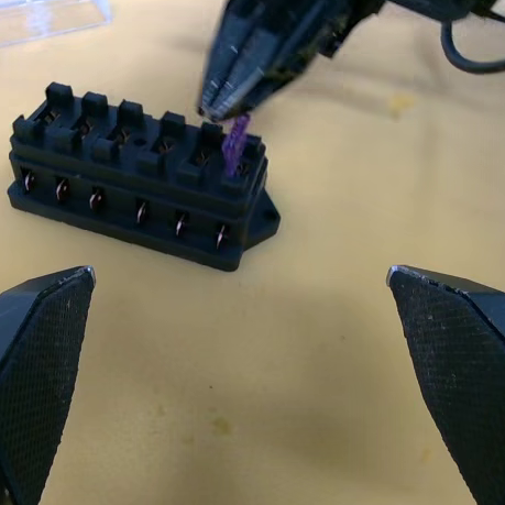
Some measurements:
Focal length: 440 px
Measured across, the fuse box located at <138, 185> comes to 4.8 centimetres.
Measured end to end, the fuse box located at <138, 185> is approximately 10.4 centimetres.
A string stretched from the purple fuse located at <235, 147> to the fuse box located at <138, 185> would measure 3.7 centimetres.
